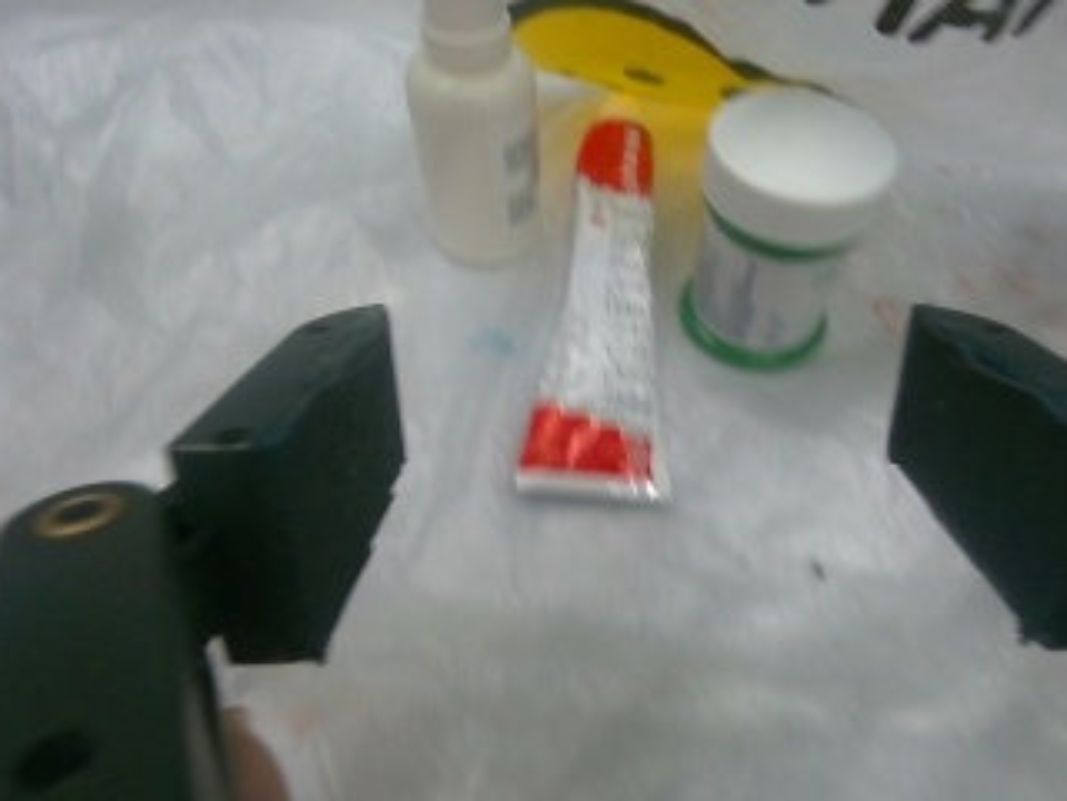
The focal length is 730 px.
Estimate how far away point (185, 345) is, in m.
0.175
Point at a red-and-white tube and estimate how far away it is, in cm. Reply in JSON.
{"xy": [598, 315], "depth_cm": 17.4}
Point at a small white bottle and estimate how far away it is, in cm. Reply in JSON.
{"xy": [475, 135], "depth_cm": 17.2}
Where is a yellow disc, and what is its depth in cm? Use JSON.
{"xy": [638, 51], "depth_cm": 20.4}
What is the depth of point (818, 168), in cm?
14.7
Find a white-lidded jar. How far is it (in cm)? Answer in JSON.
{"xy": [778, 228], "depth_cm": 14.7}
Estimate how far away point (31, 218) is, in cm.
19.4
